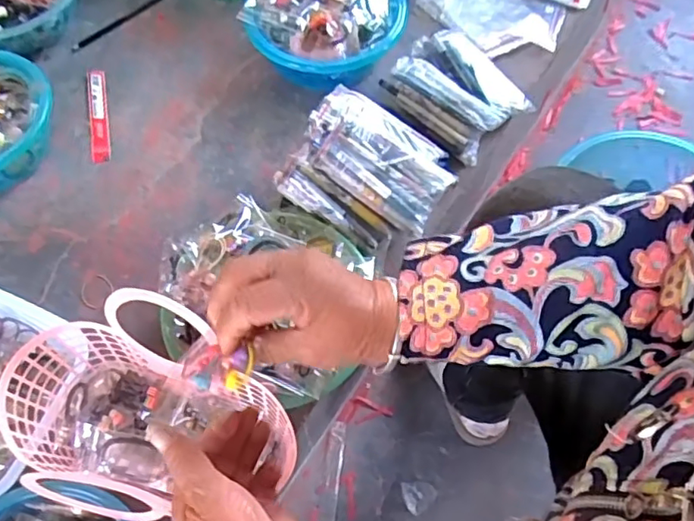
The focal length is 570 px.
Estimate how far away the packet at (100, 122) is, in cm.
84.4
